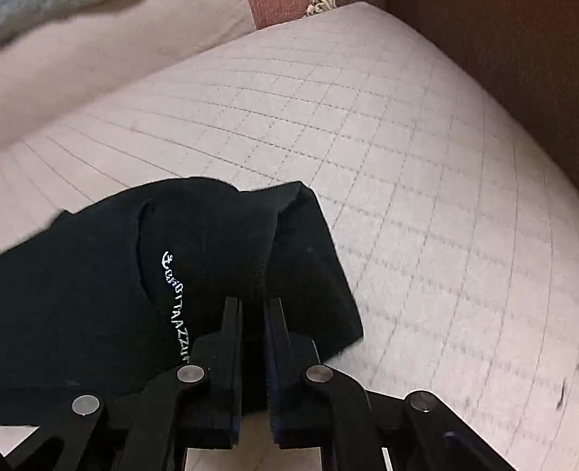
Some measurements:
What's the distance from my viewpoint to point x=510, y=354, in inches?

approximately 7.0 in

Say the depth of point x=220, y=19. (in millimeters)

approximately 460 mm

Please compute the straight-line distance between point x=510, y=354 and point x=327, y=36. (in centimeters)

approximately 43.1 cm

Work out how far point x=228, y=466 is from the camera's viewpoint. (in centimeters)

approximately 17.1 cm

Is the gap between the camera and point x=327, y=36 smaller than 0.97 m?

yes

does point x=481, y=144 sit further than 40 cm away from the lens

no

